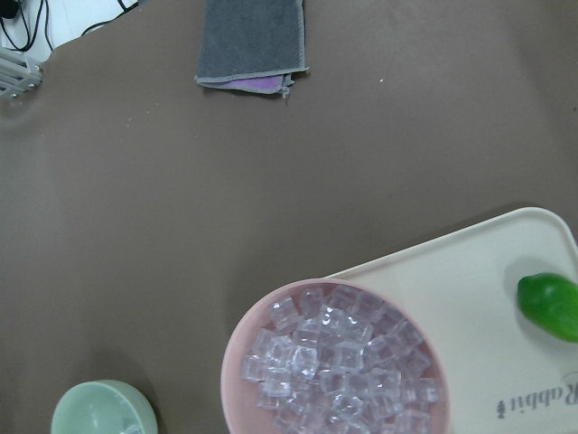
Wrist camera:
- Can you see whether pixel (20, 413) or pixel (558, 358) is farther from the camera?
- Pixel (20, 413).
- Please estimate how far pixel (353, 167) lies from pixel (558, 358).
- 10.6 in.
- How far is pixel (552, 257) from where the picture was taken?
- 15.5 in.
